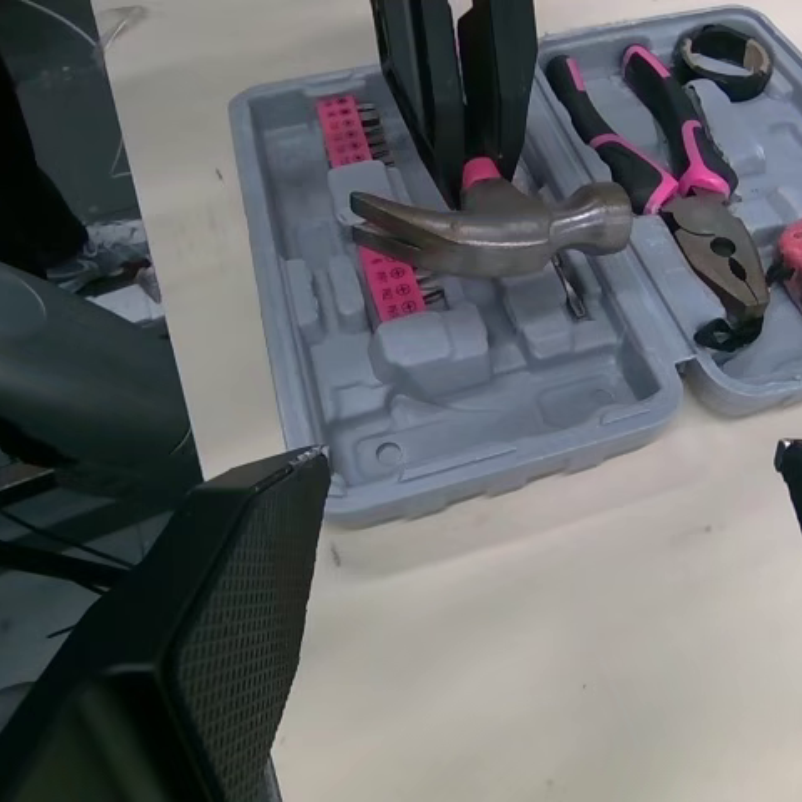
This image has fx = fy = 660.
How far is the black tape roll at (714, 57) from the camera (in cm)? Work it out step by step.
Physical size ≈ 4.4 cm
Opposite edges: (679, 43), (769, 79)
Apparent size = sqrt((769 - 679)^2 + (79 - 43)^2) = 97 px
Distance = focal length * physical size / apparent size = 660 * 4.4 / 97 = 29.9 cm
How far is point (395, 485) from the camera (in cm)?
18.4
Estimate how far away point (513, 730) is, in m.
0.167
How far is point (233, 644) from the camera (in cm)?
6.7
